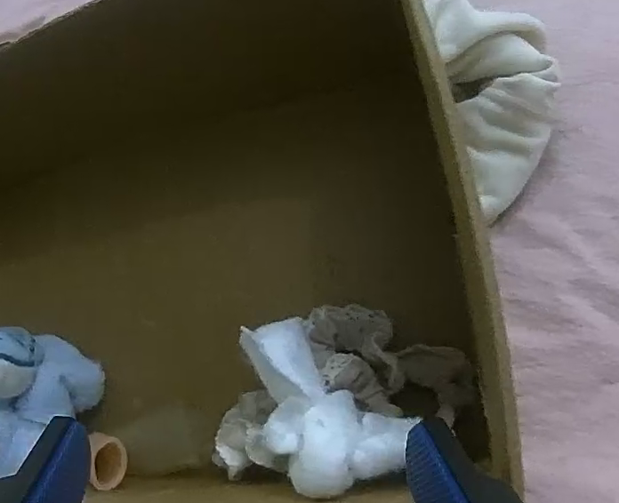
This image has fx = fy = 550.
The depth gap between the surface at <469, 221> and the farther surface at <62, 235> is 0.155 meters.
The surface at <388, 332> appears at a camera distance of 0.212 meters.
Measured from the camera, the surface at <1, 467> is 0.199 meters away.
The real-world distance between the surface at <596, 188> and the surface at <469, 221> is approximately 0.151 meters.
